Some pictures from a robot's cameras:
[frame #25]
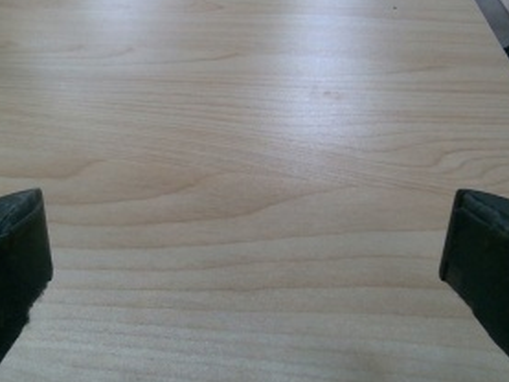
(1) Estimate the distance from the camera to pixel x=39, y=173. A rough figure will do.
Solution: About 7 inches
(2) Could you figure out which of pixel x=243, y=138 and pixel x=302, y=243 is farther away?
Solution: Pixel x=243, y=138
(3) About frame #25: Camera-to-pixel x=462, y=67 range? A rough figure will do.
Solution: About 9 inches
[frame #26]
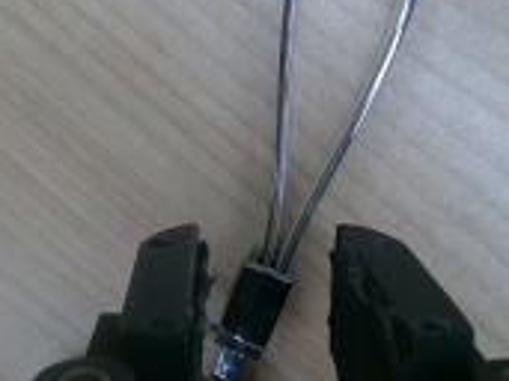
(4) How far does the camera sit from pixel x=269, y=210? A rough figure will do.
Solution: About 5 inches
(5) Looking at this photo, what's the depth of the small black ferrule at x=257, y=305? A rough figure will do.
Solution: About 4 inches
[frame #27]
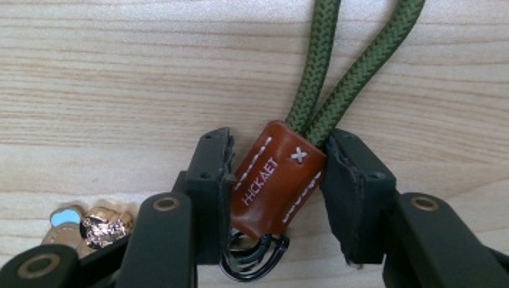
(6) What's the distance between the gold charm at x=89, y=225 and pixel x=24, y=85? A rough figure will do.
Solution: About 2 inches
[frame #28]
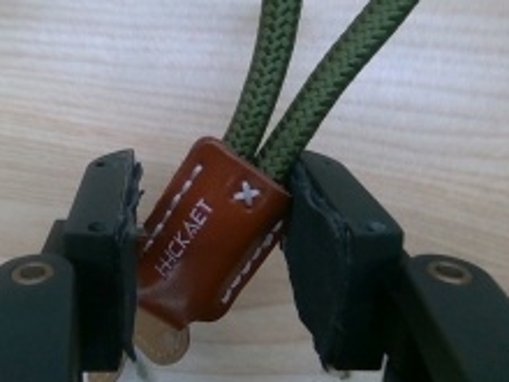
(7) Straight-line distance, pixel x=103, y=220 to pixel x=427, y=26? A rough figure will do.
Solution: About 5 inches
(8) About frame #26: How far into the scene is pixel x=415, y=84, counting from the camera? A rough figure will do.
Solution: About 5 inches
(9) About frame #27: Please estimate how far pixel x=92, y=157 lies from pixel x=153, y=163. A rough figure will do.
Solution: About 1 inch
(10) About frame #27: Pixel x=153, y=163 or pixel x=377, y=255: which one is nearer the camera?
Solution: Pixel x=377, y=255
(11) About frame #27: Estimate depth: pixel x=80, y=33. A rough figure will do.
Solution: About 4 inches
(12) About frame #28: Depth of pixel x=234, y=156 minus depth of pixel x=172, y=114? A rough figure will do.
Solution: About -3 inches
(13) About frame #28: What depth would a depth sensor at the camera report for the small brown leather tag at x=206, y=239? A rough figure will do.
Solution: About 4 inches
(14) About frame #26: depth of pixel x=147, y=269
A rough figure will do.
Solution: About 3 inches
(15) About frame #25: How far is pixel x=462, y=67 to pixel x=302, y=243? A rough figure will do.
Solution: About 6 inches
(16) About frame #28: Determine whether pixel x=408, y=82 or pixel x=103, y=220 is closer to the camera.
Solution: Pixel x=103, y=220
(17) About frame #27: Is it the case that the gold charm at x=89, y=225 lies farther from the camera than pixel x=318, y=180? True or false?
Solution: True
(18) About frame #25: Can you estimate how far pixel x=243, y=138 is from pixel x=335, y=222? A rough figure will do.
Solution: About 2 inches
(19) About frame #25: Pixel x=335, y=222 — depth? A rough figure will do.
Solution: About 6 inches
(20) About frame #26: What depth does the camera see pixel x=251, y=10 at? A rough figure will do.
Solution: About 5 inches
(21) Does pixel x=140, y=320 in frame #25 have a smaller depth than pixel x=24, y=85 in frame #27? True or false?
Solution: False
